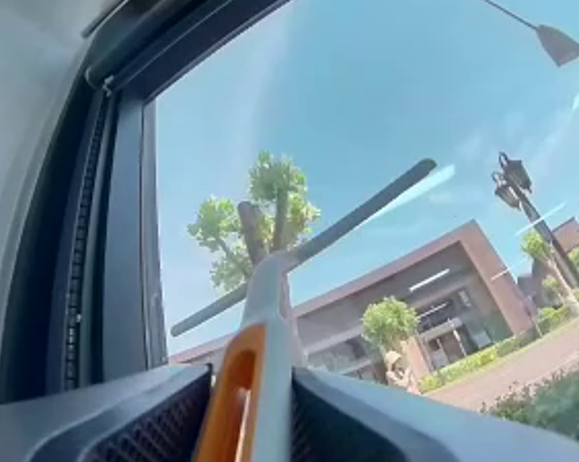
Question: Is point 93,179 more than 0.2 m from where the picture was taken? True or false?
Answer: true

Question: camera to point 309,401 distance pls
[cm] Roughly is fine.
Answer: Roughly 8 cm from the viewpoint.

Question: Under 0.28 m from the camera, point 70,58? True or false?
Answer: false

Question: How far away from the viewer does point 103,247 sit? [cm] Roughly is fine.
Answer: I'd say 29 cm.

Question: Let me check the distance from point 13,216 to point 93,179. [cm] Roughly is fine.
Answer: Looks like 10 cm.

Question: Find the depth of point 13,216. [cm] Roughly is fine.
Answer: Maybe 27 cm.

